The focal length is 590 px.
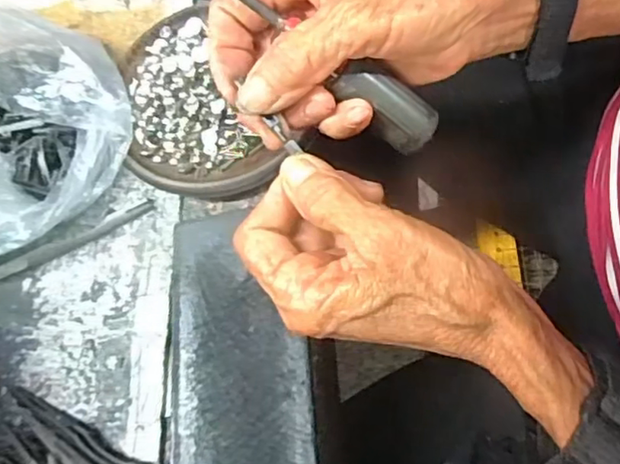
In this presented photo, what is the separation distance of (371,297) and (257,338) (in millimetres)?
81

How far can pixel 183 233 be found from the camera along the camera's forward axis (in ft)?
0.990

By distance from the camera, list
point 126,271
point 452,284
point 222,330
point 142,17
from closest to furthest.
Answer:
point 452,284, point 222,330, point 126,271, point 142,17

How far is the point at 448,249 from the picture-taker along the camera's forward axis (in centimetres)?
21.2

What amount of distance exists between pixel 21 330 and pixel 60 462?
0.067 m

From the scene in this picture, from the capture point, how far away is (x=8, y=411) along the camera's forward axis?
30.4cm

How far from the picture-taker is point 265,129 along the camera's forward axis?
0.247m

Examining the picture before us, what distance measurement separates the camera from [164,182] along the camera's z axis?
0.310m

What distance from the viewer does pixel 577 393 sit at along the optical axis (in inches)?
8.23

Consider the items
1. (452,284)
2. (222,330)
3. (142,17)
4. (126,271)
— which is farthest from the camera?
(142,17)

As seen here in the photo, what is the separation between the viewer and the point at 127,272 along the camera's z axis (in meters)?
0.314

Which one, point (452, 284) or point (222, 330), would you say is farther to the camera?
point (222, 330)

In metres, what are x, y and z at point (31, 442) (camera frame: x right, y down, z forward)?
(-0.109, 0.084, 0.292)

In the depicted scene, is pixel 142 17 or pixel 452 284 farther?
pixel 142 17

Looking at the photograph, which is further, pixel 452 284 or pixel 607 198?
pixel 607 198

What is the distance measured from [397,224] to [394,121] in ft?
0.184

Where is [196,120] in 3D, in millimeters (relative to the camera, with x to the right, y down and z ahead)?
(-54, -58, 316)

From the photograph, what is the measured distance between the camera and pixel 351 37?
0.215 meters

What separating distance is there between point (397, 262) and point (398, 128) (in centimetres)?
6.7

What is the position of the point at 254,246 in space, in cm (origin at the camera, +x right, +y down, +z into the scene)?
(-1.8, 0.4, 23.6)

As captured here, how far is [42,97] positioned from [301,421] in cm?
20.3

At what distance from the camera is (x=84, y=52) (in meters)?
0.325
